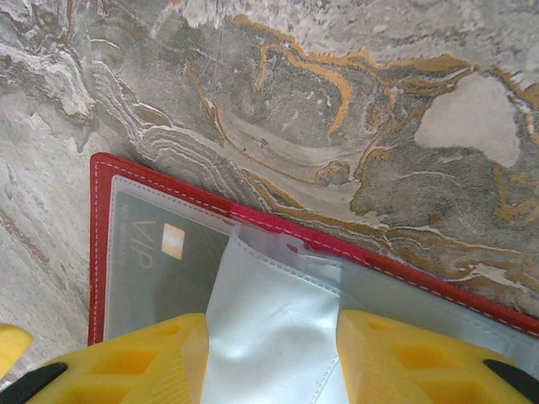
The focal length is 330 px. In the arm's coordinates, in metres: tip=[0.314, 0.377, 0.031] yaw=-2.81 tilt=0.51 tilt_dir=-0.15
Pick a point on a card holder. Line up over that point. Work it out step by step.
Card holder: pixel (96, 252)
Where the gripper would land: (282, 316)
Error right in the image ≈ -0.083 m
Error up in the image ≈ 0.008 m
Image right, in the arm's axes = (cos(yaw), sin(yaw)) = (cos(-2.81), sin(-2.81)) = (-0.946, -0.326)
Image up, in the arm's axes = (-sin(yaw), cos(yaw)) = (0.326, -0.946)
Move = error right · image right + error up · image up = -0.083 · (-0.946, -0.326) + 0.008 · (0.326, -0.946) = (0.081, 0.019) m
Goal = tip + move = (0.314, 0.377) + (0.081, 0.019) = (0.395, 0.396) m
Length of the move = √(0.081² + 0.019²) = 0.083 m
Lined up already (within 0.02 m)? 0.083 ≥ 0.02, so no
